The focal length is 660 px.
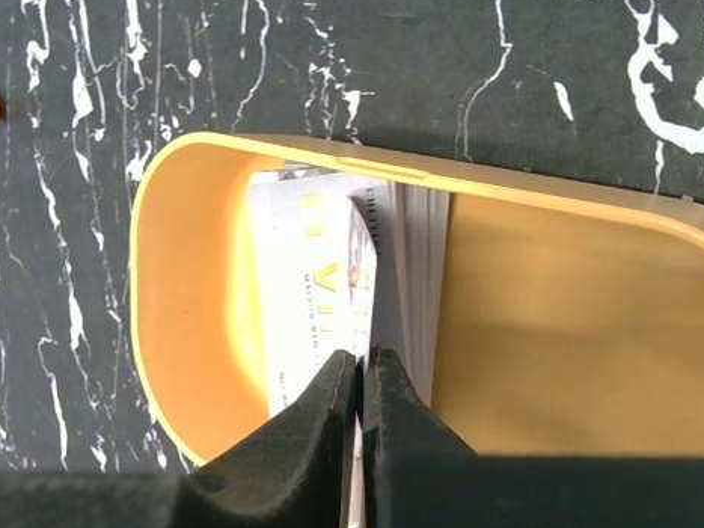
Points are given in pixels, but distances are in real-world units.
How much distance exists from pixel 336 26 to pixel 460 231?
0.075 metres

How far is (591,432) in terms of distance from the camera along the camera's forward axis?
0.163 metres

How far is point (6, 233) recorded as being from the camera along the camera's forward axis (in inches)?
14.42

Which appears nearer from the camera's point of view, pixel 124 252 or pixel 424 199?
pixel 424 199

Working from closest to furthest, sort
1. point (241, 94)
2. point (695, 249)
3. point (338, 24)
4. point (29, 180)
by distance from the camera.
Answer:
point (695, 249)
point (338, 24)
point (241, 94)
point (29, 180)

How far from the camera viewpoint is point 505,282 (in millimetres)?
172

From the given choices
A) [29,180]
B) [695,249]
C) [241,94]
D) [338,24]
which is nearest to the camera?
[695,249]

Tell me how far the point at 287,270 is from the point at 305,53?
0.070 metres

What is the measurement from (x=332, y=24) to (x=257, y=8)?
3.4 cm

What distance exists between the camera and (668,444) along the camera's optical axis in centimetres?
15.0

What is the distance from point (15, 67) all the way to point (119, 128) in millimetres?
91

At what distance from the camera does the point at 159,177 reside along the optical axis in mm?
199

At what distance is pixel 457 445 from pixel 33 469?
381mm

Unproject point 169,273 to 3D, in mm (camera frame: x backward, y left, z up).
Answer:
(-217, 59, -3)

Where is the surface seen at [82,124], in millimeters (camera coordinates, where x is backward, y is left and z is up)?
(-301, 120, 62)

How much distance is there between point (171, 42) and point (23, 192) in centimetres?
14.4

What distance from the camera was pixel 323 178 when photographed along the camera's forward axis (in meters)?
0.183

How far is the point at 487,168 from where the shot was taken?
159mm

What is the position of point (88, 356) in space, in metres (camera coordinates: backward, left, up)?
(-0.331, 0.130, -0.046)

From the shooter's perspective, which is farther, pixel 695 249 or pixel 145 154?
pixel 145 154

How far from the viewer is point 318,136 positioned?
21.1 centimetres

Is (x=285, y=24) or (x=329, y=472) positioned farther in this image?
(x=285, y=24)

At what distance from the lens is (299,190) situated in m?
0.189
